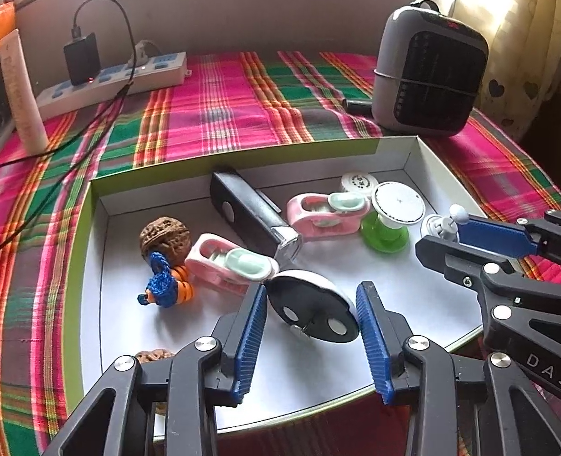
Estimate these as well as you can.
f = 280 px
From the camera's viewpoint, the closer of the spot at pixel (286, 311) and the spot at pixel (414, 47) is the spot at pixel (286, 311).
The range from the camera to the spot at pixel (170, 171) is 16.5 centimetres.
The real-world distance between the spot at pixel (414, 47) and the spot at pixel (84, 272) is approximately 29.1 centimetres.
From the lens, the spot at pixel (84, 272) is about 12.5 centimetres away.
